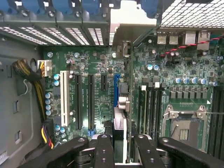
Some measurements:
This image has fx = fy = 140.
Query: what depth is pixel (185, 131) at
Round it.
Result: Approx. 9 in
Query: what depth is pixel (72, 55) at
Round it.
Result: Approx. 8 in
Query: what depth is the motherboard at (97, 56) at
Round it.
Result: Approx. 8 in
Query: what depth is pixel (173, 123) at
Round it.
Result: Approx. 9 in
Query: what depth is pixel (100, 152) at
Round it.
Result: Approx. 3 in
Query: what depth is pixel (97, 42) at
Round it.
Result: Approx. 7 in
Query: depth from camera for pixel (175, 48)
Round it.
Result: Approx. 8 in
